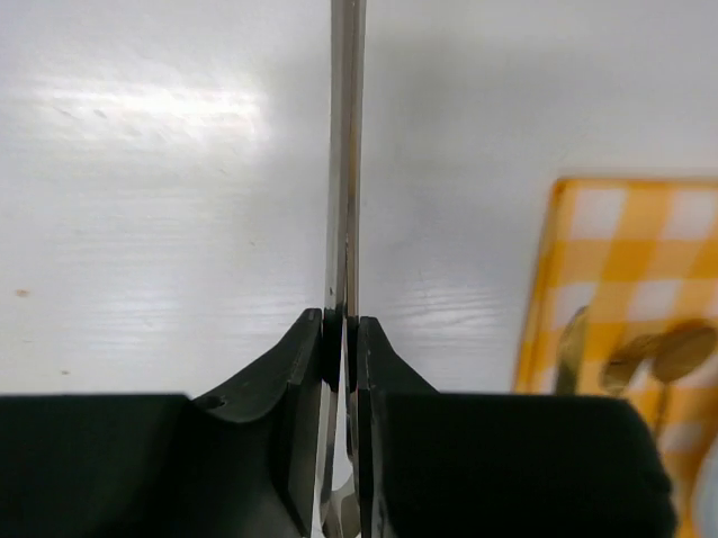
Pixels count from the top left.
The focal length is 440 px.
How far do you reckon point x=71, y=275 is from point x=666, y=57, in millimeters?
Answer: 290 millimeters
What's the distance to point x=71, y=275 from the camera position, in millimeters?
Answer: 203 millimeters
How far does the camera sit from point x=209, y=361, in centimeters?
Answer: 23 centimeters
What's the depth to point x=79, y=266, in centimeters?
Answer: 20 centimeters
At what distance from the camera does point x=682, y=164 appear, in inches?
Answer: 9 inches
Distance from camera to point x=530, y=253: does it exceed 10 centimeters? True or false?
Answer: true
